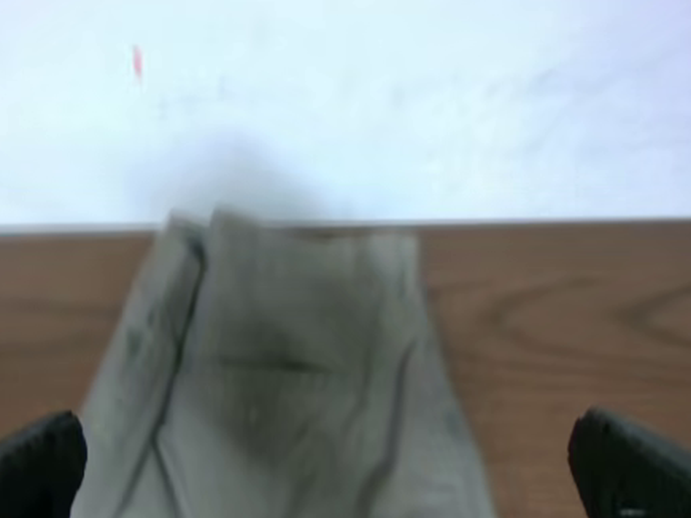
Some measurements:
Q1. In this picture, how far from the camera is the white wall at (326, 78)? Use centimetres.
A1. 36.0 cm

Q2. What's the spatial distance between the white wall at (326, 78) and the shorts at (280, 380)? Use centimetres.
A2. 20.9 cm

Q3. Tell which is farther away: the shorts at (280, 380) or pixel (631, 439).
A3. the shorts at (280, 380)

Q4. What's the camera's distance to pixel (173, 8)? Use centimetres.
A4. 31.9 cm

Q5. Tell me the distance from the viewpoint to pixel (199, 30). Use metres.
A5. 0.331 m

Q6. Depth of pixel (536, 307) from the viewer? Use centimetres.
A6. 42.4 cm

